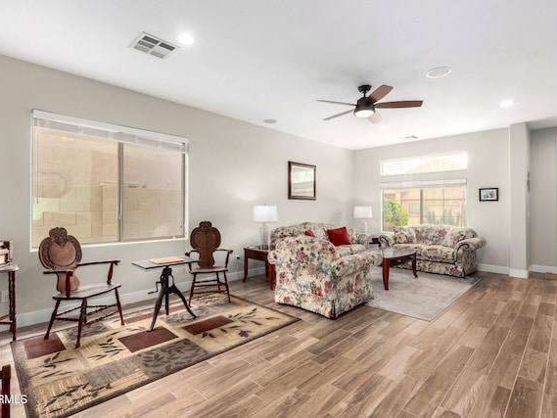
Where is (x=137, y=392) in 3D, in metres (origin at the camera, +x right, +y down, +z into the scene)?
(-0.98, 1.27, 2.06)

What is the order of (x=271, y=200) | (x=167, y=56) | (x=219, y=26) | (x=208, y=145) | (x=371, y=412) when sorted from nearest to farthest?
(x=371, y=412) → (x=219, y=26) → (x=167, y=56) → (x=208, y=145) → (x=271, y=200)

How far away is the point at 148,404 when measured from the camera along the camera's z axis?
6.29 feet

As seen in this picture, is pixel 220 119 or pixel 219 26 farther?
pixel 220 119

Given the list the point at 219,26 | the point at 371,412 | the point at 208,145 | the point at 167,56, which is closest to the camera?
the point at 371,412

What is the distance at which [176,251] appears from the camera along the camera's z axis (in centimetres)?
442

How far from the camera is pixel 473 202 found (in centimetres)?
620

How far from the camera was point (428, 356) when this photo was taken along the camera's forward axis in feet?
8.47

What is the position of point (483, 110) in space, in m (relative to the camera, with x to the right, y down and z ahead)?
(3.16, -1.53, 4.74)

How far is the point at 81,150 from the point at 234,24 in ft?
8.10

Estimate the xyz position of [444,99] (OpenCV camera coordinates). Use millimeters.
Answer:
(2327, -1537, 4280)

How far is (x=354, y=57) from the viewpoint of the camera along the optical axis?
3.08 metres

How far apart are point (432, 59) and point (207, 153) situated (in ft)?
10.7

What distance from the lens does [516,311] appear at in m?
3.70

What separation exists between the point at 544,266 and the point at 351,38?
6066 mm

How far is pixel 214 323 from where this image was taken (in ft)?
10.7

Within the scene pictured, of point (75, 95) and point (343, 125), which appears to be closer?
point (75, 95)

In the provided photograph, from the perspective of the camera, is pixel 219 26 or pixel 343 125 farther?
pixel 343 125

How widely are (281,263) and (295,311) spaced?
1.94 feet

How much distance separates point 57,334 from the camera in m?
2.95

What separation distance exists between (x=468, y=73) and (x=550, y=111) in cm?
249

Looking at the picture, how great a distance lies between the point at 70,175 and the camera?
139 inches

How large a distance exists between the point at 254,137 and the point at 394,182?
12.1 ft
